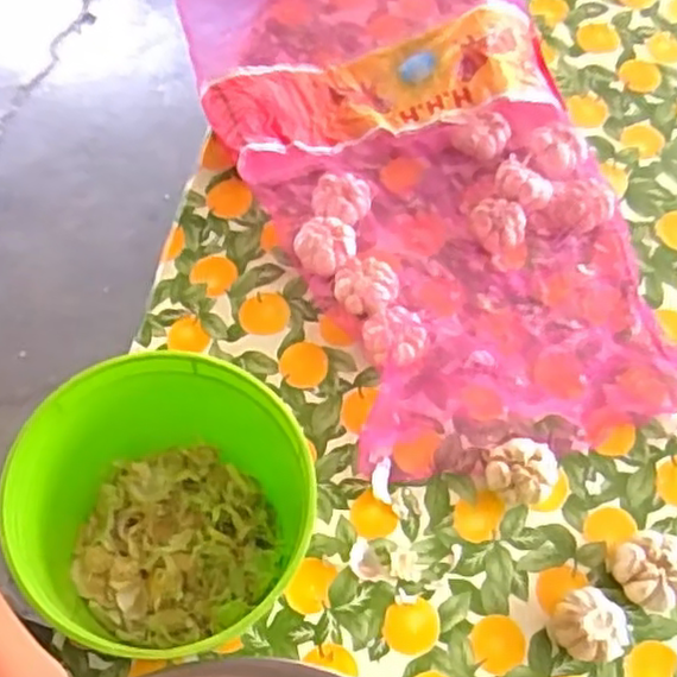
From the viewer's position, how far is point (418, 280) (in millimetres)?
820

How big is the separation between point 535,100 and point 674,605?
525 millimetres

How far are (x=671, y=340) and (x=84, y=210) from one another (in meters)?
1.214

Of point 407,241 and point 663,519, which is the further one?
point 407,241

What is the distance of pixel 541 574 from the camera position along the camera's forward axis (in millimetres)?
694

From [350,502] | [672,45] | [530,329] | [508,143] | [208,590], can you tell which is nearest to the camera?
[208,590]

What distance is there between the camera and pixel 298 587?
0.668 meters

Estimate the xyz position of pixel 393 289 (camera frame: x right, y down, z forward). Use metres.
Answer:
(0.049, -0.043, 0.783)

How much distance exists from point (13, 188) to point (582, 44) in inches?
45.66

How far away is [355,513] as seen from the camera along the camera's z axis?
0.705 metres

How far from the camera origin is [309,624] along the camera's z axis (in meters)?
0.651

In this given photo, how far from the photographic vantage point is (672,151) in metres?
0.933

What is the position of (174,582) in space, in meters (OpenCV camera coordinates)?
(-0.132, 0.196, 0.622)

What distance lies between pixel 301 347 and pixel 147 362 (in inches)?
8.33

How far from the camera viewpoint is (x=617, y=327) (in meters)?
0.816

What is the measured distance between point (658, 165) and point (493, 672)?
57.0 centimetres

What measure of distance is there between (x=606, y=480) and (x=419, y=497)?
16.9 cm

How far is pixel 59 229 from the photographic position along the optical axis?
162.2 centimetres

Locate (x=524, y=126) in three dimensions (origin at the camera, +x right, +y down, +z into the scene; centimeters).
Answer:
(18.9, -21.6, 90.0)

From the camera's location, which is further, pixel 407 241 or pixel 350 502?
pixel 407 241

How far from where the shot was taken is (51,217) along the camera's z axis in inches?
64.64

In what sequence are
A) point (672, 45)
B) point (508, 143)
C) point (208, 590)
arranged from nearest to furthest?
1. point (208, 590)
2. point (508, 143)
3. point (672, 45)

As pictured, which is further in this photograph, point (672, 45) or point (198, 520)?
point (672, 45)
